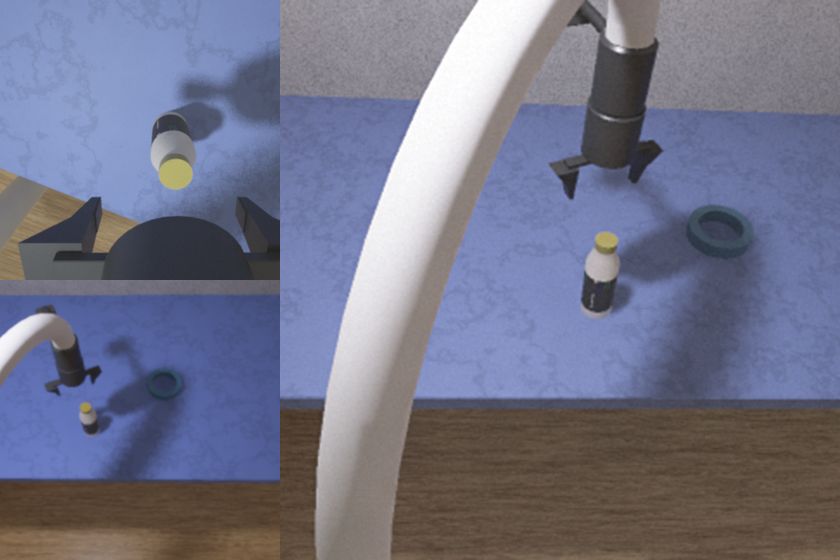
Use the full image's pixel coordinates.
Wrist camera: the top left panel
closer: the bottle @ (172,150) or the spot at pixel (68,108): the bottle @ (172,150)
closer: the spot at pixel (166,263) or the spot at pixel (233,210): the spot at pixel (166,263)
closer: the spot at pixel (104,212) or the spot at pixel (262,85): the spot at pixel (262,85)
